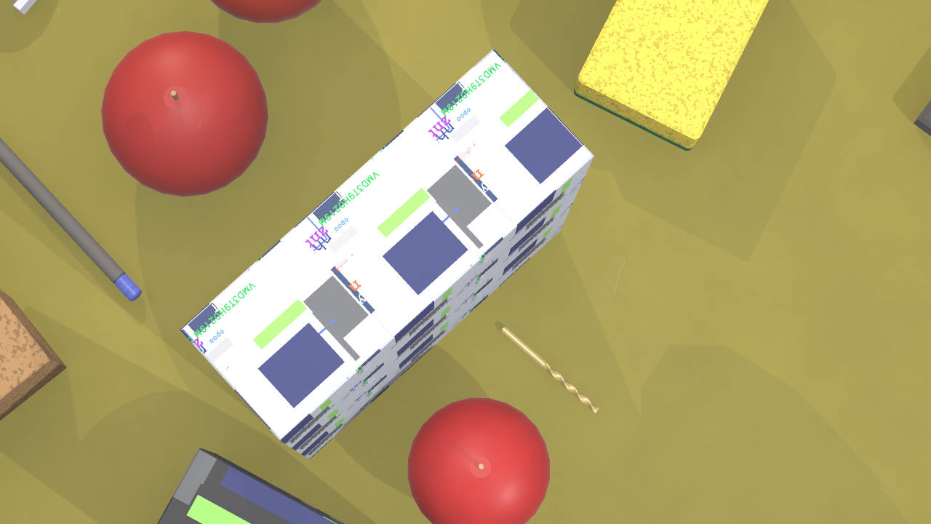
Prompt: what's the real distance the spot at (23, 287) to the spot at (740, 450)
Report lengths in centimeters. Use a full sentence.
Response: The vector from the spot at (23, 287) to the spot at (740, 450) has a length of 37.3 cm.

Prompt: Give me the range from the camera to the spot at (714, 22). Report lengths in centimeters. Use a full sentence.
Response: The distance from the camera to the spot at (714, 22) is 101.8 cm.

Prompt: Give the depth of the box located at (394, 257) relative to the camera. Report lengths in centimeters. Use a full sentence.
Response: From the lens, the box located at (394, 257) is about 82.2 cm away.

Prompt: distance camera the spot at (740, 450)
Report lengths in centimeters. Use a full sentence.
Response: The z-distance from the camera to the spot at (740, 450) is 102.3 cm.

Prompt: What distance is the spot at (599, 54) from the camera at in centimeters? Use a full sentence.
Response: From the viewpoint of this photo, the spot at (599, 54) is 101.4 cm away.

